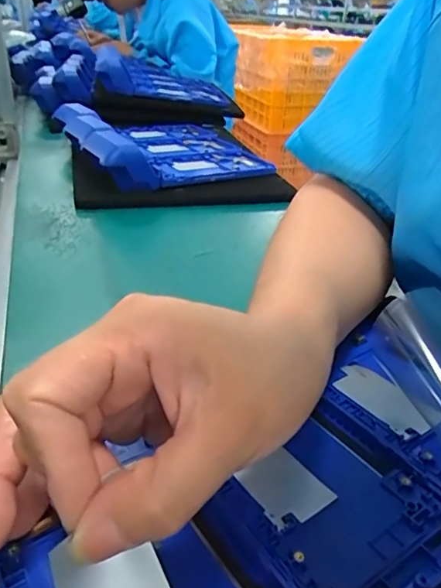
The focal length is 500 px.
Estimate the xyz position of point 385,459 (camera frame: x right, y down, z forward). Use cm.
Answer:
(7.3, 7.4, 22.6)

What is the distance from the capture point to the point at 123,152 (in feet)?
1.697

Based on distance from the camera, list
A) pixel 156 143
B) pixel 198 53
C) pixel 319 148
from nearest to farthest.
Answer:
1. pixel 319 148
2. pixel 156 143
3. pixel 198 53

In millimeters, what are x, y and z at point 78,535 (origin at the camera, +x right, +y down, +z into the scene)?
(-38, 65, 134)

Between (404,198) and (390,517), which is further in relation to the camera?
(404,198)

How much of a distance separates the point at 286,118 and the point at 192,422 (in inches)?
89.86

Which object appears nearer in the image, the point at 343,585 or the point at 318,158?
the point at 343,585

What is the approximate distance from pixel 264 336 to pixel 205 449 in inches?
1.90

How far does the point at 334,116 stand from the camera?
0.311m

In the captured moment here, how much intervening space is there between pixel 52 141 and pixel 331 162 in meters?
0.555

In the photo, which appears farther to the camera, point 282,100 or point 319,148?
point 282,100

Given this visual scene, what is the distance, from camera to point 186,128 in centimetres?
78.2

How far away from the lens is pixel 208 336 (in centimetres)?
15.4

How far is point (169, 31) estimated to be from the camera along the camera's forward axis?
1.332 meters

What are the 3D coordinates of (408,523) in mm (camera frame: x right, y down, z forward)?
(72, 89, 196)

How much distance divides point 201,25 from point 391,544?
57.49 inches

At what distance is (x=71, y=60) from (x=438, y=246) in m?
0.780

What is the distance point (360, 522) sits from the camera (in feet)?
0.646

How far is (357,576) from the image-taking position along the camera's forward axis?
0.175m

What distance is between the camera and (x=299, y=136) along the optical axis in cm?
33.1

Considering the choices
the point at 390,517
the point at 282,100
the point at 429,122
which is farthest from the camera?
the point at 282,100

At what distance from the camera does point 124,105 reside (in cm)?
80.0

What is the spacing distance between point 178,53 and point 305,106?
1.019 m
